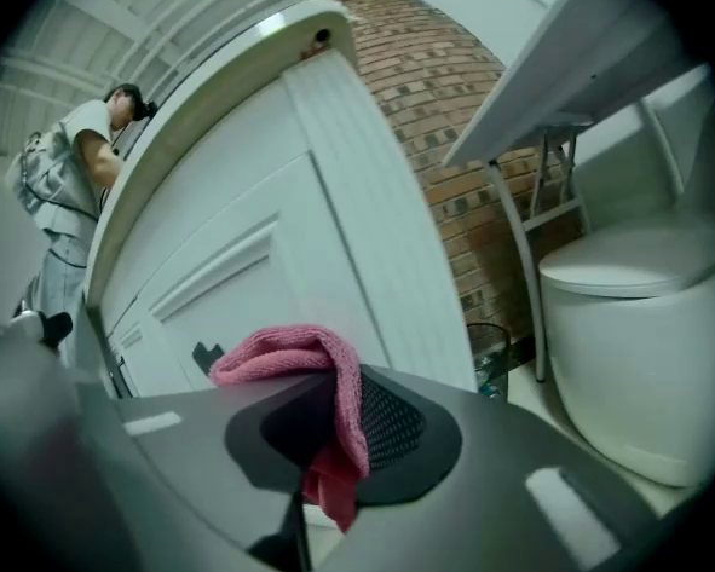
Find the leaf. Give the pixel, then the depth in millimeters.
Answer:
No leaf in view, so I can't say.
What's the z-distance of point (x=346, y=287) from the camera (millimeters)?
Answer:
about 108 mm
Locate the cloth and estimate the distance from the camera (millimeters).
Answer:
(x=305, y=358), 93 mm
